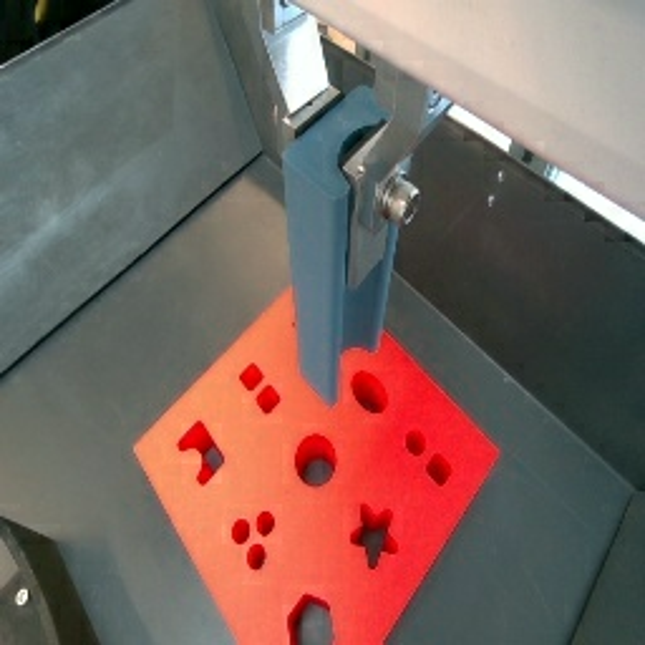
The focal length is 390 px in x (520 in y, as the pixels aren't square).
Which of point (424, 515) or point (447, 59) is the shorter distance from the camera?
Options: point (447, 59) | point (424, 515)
point (447, 59)
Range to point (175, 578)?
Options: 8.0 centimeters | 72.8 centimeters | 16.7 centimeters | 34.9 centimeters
34.9 centimeters
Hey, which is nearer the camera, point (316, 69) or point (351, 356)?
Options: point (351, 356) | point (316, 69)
point (316, 69)
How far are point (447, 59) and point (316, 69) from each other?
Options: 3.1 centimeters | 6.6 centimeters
6.6 centimeters
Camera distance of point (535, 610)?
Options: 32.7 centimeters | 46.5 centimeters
32.7 centimeters
